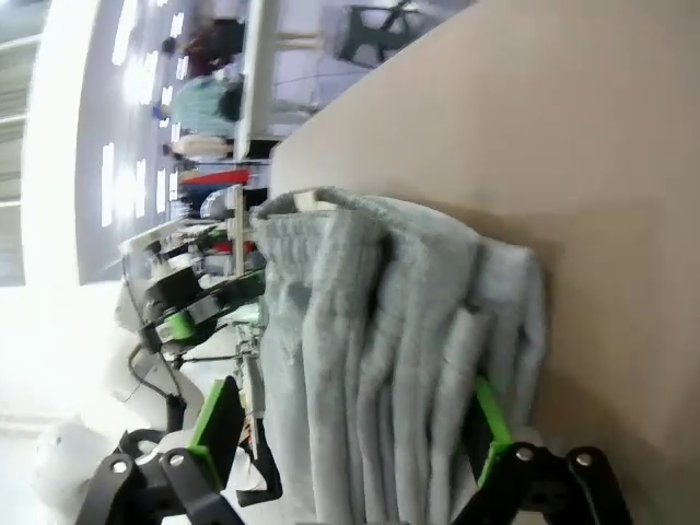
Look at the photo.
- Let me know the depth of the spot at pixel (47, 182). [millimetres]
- Close to 3282 mm.
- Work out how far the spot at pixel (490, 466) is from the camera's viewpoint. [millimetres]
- 89 mm.
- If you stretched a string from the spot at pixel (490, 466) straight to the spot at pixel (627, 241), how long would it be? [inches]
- About 2.8 in.
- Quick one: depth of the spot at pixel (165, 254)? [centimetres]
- It's 42.4 cm away.
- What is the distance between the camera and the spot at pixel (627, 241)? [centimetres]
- I'd estimate 9.0 cm.
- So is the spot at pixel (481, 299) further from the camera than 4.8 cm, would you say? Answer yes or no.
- Yes
